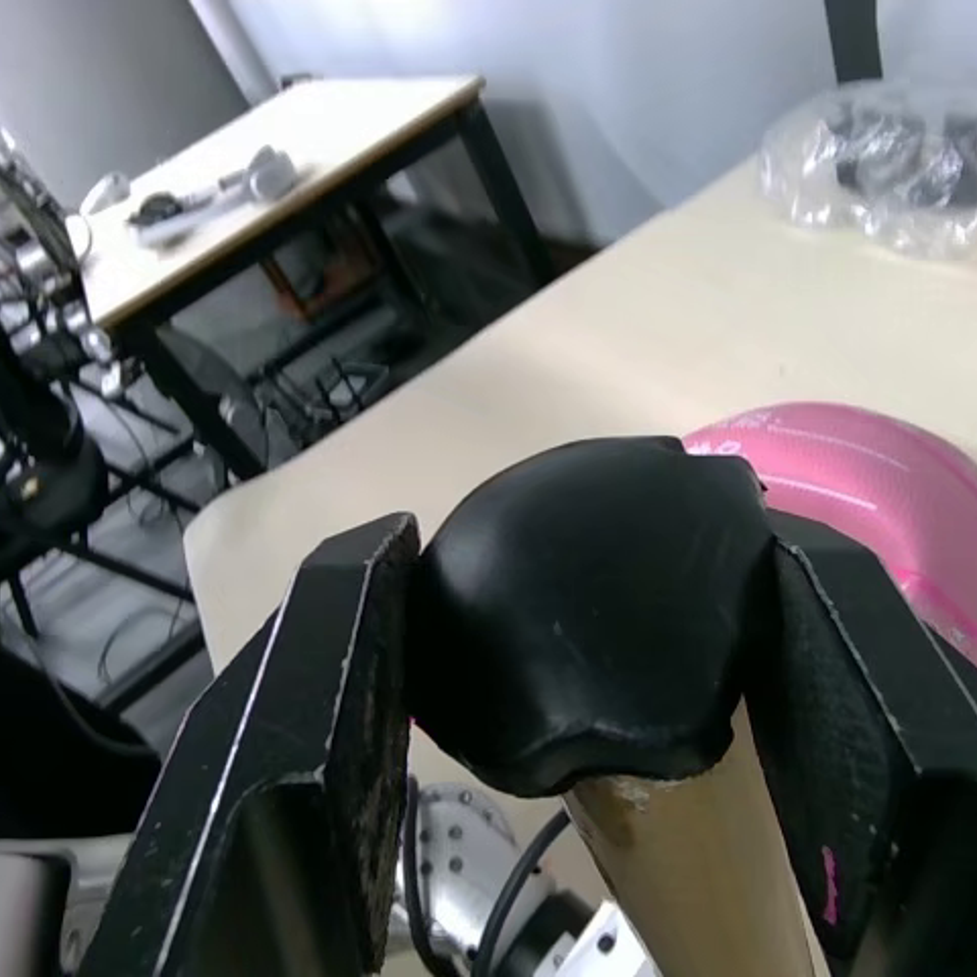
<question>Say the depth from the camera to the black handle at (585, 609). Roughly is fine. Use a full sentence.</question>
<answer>The camera sees the black handle at (585, 609) at a depth of 0.08 m.</answer>
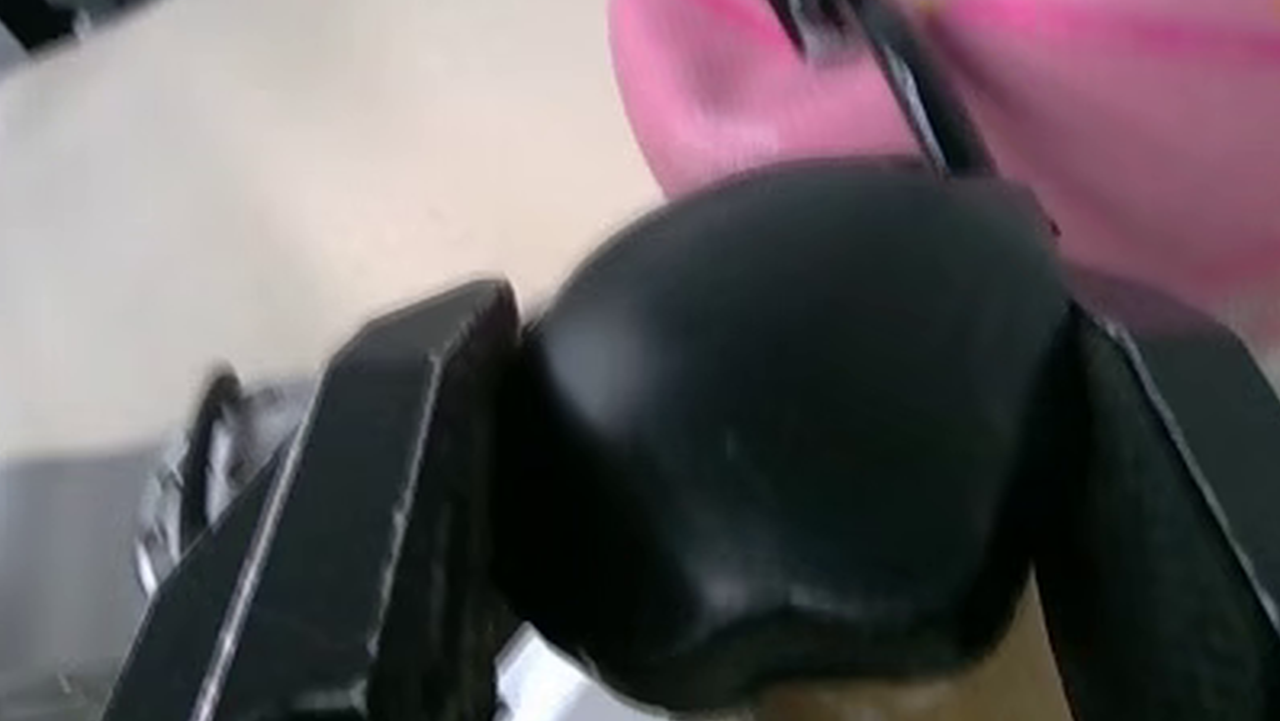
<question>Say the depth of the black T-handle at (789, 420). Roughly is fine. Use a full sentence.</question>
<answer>The camera sees the black T-handle at (789, 420) at a depth of 0.07 m.</answer>
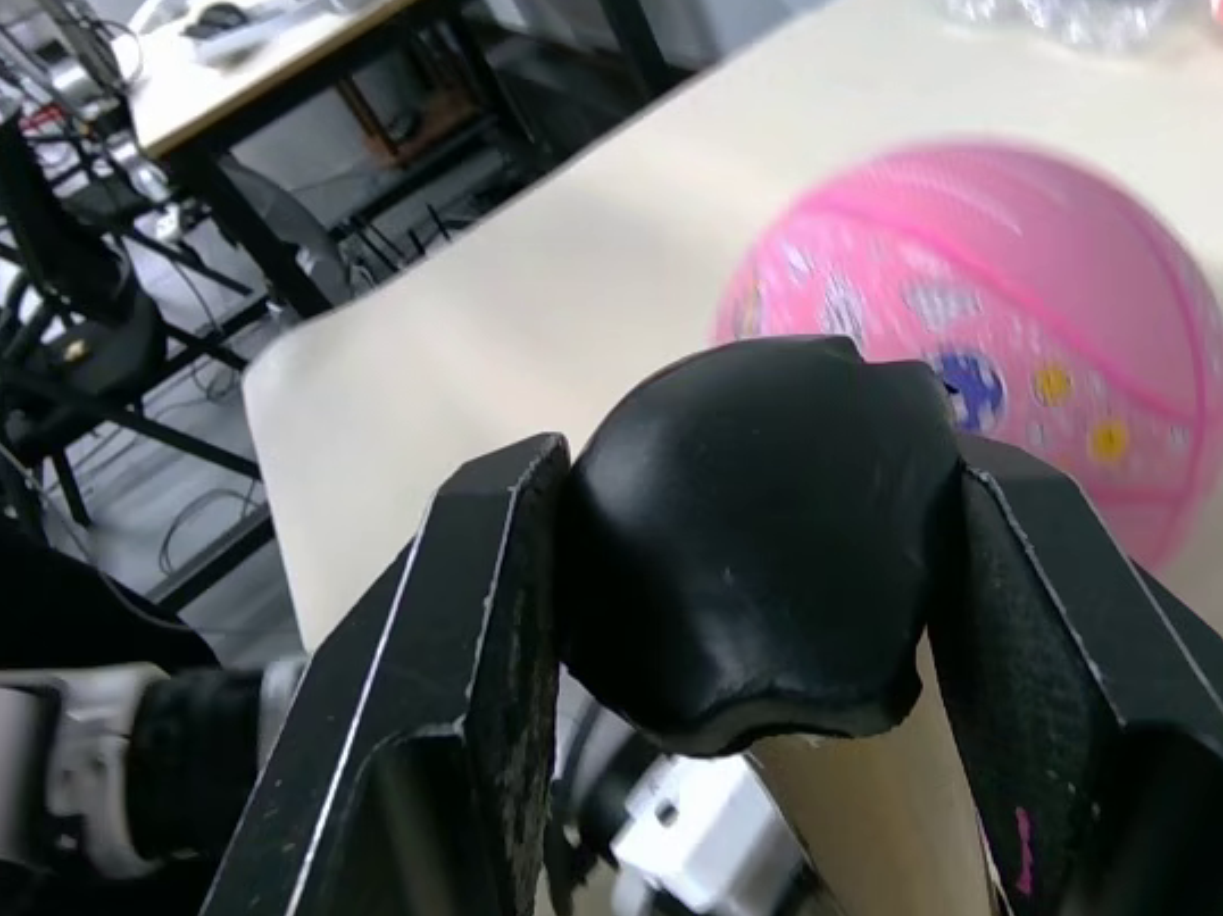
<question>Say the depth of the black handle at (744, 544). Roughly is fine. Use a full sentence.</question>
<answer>The camera sees the black handle at (744, 544) at a depth of 0.08 m.</answer>
